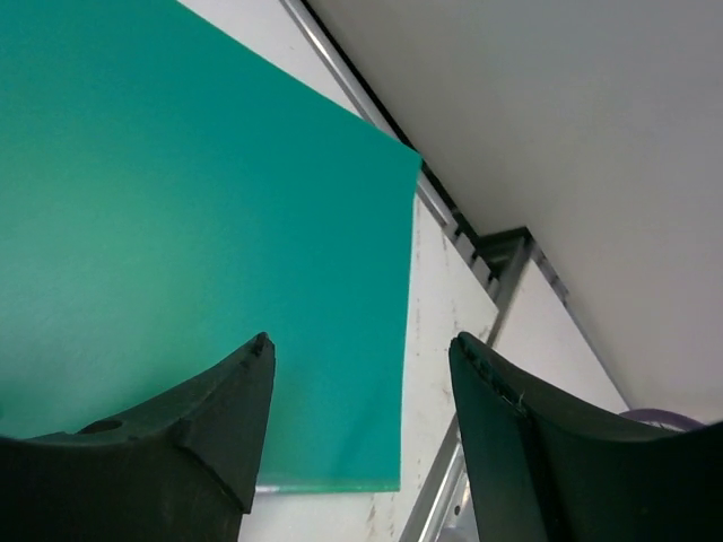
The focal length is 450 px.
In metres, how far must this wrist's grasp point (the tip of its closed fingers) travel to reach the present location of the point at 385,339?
0.145

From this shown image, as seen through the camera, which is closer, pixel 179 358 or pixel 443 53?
pixel 179 358

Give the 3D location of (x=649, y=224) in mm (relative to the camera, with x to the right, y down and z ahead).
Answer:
(241, -43, 376)

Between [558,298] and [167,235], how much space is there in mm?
378

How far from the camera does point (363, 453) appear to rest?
0.260 meters

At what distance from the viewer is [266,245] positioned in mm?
247

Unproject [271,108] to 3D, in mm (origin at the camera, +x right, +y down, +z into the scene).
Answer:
(-58, -100, 268)

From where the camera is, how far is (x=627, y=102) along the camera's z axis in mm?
317

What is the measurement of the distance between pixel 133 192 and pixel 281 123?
0.333 feet

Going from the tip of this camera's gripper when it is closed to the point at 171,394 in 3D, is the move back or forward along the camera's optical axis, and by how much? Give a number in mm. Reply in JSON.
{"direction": "back", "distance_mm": 55}

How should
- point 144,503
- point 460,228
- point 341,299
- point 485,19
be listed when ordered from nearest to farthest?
point 144,503 < point 341,299 < point 485,19 < point 460,228

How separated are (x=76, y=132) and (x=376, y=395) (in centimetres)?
21.0

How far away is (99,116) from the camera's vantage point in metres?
0.204

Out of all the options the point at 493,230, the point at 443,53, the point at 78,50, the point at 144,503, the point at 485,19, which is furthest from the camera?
the point at 493,230

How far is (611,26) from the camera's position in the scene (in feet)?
0.945

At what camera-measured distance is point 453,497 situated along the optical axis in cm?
30.6

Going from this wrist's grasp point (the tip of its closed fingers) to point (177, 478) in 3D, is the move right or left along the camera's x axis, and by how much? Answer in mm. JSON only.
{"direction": "left", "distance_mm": 29}

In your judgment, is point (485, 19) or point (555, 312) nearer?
point (485, 19)

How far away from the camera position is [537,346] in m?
0.408

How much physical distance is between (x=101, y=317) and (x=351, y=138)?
19.3 centimetres

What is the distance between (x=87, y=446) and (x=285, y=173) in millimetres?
227

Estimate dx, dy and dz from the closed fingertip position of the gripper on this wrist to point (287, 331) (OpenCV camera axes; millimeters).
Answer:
(-42, 8, 97)

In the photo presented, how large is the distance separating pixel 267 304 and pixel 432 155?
0.255 m

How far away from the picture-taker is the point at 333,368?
0.260 metres

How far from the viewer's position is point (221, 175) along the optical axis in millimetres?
239

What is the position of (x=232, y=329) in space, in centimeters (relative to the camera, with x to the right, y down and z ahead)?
(-6.8, 2.8, 22.5)

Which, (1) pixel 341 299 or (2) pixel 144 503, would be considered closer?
(2) pixel 144 503
